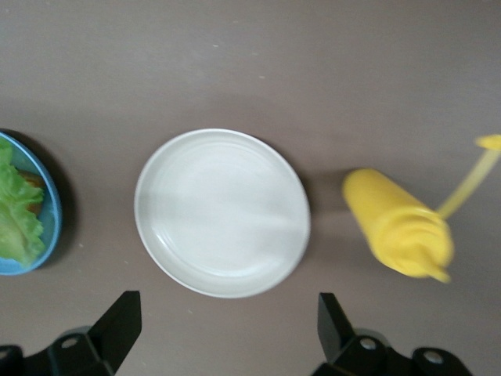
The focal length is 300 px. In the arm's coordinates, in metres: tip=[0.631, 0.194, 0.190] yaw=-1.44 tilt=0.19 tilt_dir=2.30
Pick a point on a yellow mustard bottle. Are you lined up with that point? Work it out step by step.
Yellow mustard bottle: pixel (395, 222)
Spot straight below the gripper: (267, 206)
Gap right in the picture ≈ 0.097 m
Gap up in the picture ≈ 0.029 m (measured in the arm's xy plane; from this camera angle, the point appears below the landing spot)
Picture right, in the arm's axes = (cos(yaw), sin(yaw)) = (cos(-1.44), sin(-1.44)) = (0.130, -0.991)
Picture up, in the arm's axes = (-sin(yaw), cos(yaw)) = (0.991, 0.130)
Move = gap right × picture right + gap up × picture up = 0.097 × (0.130, -0.991) + 0.029 × (0.991, 0.130) = (0.041, -0.092) m
Goal = tip + move = (0.631, 0.194) + (0.041, -0.092) = (0.672, 0.102) m
Distance to move = √(0.041² + (-0.092)²) = 0.101 m
Lined up (within 0.02 m)? 0.101 ≥ 0.02, so no
